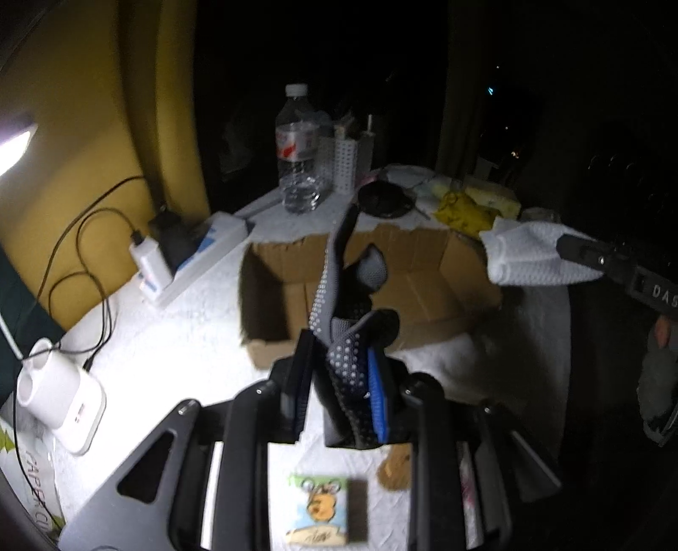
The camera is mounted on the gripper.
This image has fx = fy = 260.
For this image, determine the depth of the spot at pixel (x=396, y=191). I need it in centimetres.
I'd say 43.5 cm.
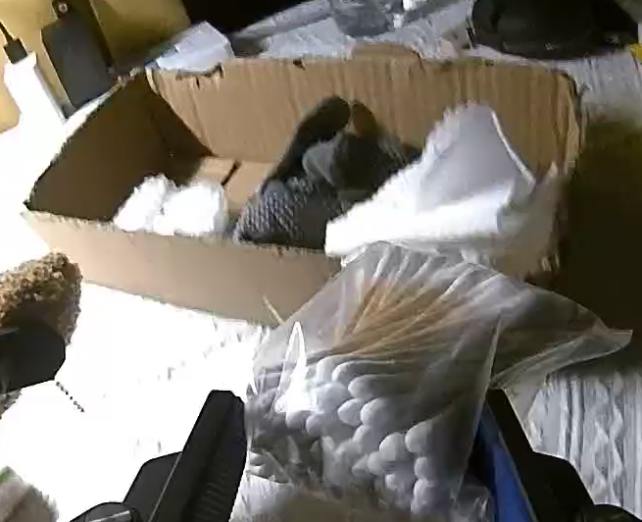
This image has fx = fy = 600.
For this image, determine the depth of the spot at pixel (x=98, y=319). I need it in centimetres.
I'd say 30.8 cm.
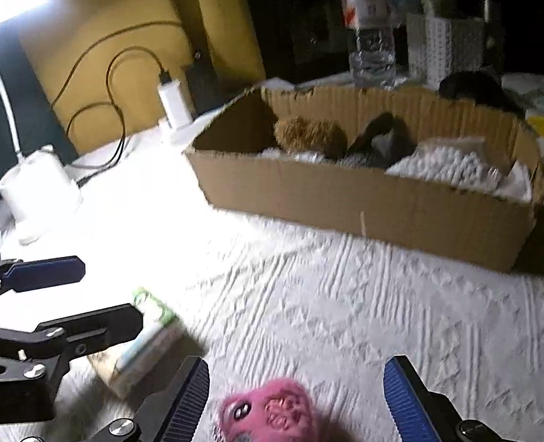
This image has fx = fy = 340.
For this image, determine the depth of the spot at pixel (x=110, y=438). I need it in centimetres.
I'd say 6.4 cm.
